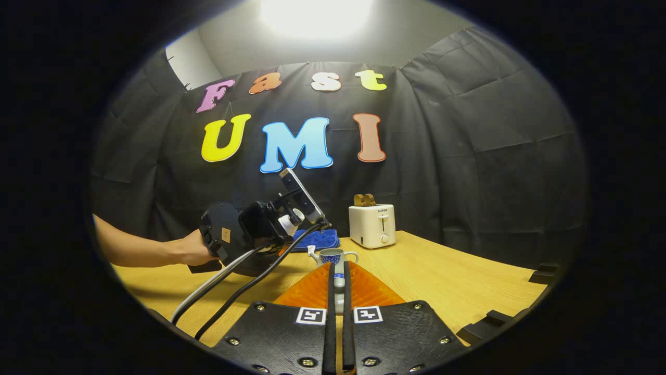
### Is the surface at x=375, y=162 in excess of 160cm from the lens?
No

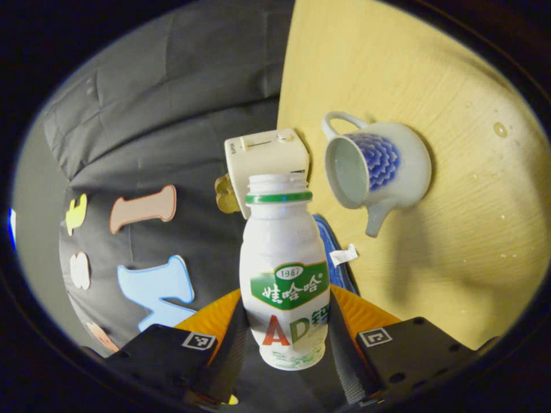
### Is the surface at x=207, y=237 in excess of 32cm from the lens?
Yes

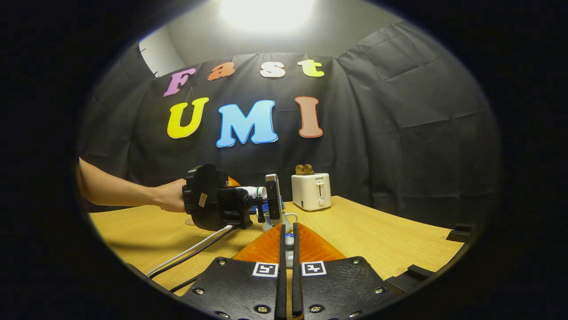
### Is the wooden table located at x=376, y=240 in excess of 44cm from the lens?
No

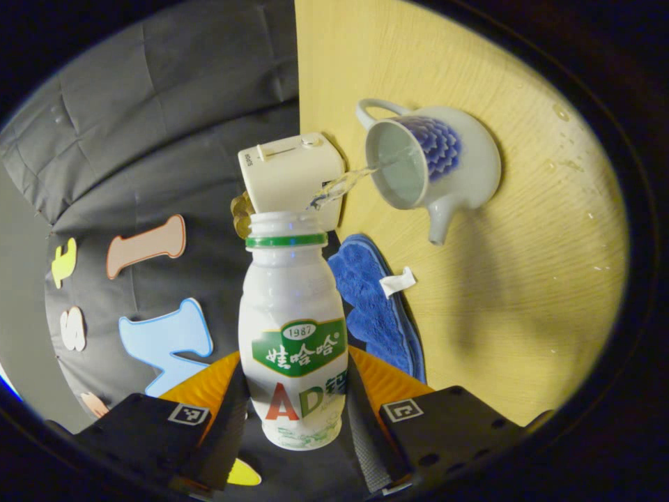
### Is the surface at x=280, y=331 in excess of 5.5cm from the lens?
Yes

